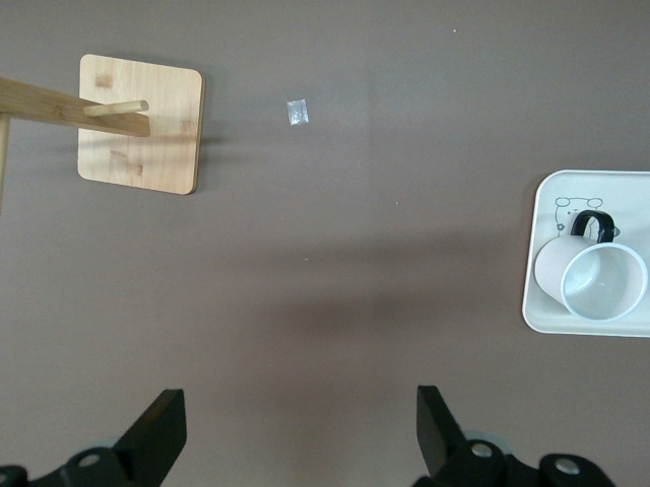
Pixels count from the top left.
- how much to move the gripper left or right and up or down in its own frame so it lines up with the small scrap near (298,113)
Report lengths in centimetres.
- left by 2.9 centimetres, then up by 20.5 centimetres
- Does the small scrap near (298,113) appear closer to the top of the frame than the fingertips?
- yes
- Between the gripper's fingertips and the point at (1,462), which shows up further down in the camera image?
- the point at (1,462)
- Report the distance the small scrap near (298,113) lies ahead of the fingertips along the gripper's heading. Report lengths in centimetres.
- 36.2 centimetres
